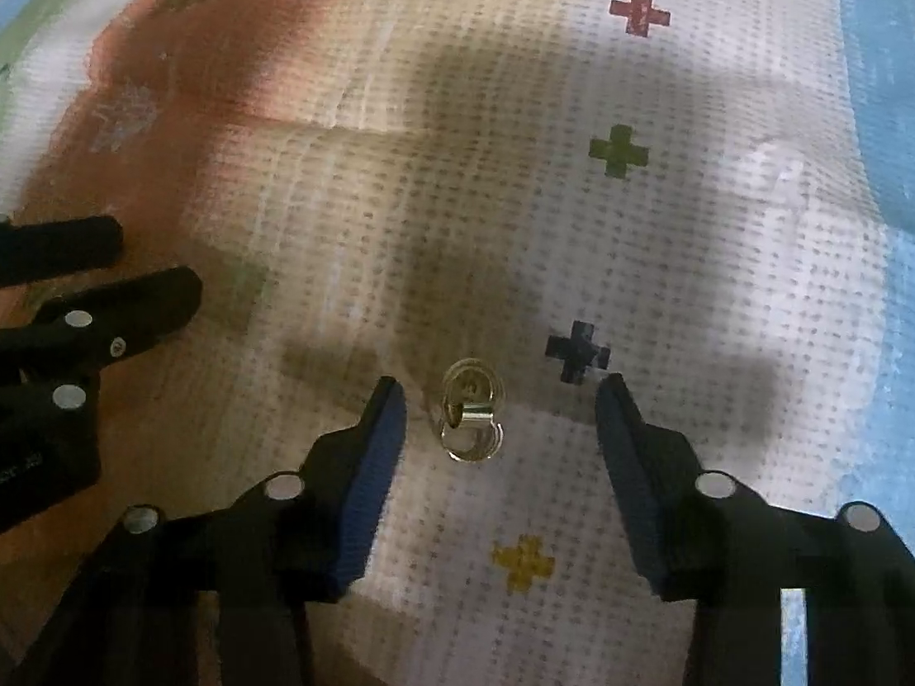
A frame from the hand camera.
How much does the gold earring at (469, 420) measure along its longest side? 27mm
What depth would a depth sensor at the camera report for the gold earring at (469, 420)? 122mm
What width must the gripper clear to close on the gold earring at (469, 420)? 14mm
